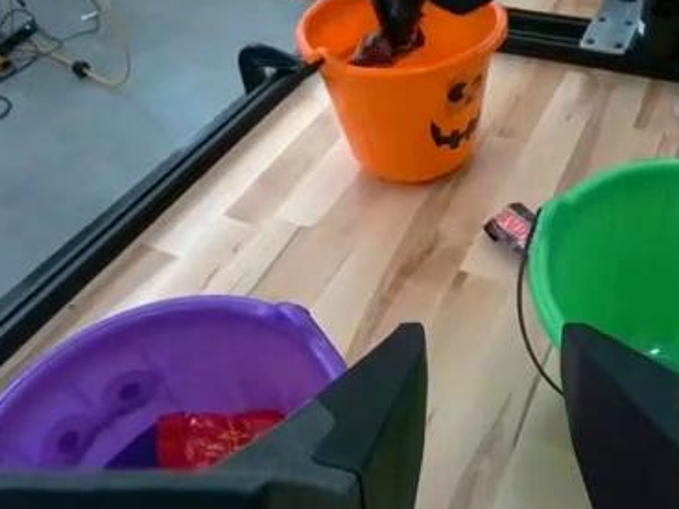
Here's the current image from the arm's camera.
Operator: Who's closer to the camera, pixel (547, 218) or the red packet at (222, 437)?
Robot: pixel (547, 218)
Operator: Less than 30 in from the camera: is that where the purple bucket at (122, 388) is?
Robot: yes
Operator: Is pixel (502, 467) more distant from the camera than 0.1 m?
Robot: yes
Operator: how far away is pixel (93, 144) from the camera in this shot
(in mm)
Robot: about 2259 mm
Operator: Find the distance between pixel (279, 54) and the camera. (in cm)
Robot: about 66.4 cm
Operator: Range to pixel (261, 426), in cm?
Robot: about 33.8 cm
